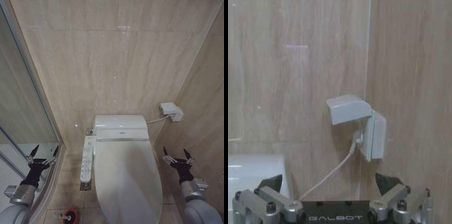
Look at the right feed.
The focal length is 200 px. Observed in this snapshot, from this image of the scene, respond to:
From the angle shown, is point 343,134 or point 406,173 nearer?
point 406,173

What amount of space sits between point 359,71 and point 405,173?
0.927ft

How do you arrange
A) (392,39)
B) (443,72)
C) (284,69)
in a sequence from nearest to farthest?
1. (443,72)
2. (392,39)
3. (284,69)

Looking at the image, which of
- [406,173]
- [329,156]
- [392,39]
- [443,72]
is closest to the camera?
[443,72]

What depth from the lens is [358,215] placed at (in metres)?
0.135

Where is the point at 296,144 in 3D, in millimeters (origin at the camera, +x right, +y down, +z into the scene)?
(-143, 80, 631)

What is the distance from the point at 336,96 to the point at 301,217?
1.723ft

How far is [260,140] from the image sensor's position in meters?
0.596

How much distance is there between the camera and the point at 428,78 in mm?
390

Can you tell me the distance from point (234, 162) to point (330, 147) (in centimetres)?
31.3

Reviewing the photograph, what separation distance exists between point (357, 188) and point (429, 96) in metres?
0.398

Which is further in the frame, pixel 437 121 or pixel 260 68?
pixel 260 68

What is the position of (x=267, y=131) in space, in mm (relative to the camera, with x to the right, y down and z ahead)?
(-231, 47, 599)

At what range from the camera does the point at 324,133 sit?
0.653 meters

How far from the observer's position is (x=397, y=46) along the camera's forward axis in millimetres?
494

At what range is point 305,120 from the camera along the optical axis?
629 mm

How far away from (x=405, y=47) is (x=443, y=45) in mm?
115

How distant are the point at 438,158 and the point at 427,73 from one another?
123 millimetres

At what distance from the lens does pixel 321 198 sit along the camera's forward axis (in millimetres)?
669

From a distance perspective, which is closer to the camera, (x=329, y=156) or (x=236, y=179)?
(x=236, y=179)

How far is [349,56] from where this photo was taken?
615 mm

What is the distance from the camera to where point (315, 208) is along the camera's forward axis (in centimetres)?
13.7

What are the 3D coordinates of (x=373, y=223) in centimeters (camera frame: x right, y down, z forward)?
(2.2, 5.6, 13.1)
